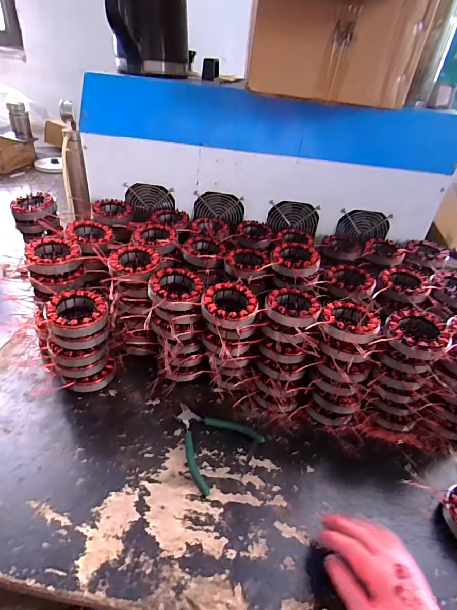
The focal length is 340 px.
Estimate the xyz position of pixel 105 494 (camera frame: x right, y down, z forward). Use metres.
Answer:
(-0.161, 0.247, 0.450)

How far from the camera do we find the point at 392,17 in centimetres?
49.6

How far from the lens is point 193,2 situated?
1222mm

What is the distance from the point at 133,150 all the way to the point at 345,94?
42.1 cm

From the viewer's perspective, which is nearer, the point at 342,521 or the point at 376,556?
the point at 376,556

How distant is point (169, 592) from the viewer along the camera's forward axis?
0.373 m

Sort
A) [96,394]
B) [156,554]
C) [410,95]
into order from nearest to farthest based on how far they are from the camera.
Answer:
1. [156,554]
2. [96,394]
3. [410,95]

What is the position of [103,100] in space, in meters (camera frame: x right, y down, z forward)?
(-0.250, -0.408, 0.689)

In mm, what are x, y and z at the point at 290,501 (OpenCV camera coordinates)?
(85, 268, 470)

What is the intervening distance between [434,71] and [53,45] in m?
1.963

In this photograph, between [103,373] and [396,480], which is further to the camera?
[103,373]

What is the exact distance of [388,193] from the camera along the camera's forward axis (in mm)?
783

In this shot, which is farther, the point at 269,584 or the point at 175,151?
the point at 175,151

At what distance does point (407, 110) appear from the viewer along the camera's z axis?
66.3 cm

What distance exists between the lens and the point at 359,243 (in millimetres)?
724

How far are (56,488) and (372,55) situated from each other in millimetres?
770

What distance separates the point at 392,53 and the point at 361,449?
0.604m

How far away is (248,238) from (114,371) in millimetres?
376

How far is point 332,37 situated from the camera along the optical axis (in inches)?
20.23

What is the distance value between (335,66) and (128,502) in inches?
27.49

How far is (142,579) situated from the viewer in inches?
14.97

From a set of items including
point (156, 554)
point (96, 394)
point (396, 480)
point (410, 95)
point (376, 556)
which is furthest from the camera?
point (410, 95)

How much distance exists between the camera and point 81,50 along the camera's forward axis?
5.982ft
